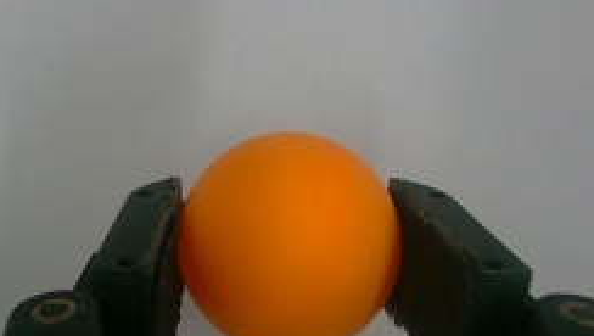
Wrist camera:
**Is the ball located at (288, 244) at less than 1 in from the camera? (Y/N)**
N.

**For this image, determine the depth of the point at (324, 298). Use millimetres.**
Its depth is about 75 mm.

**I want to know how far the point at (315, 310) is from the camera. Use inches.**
Roughly 3 in.

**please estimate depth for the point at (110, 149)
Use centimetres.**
Close to 15 cm.

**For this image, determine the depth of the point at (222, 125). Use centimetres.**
Maybe 15 cm.

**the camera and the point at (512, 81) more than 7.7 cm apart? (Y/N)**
Y.

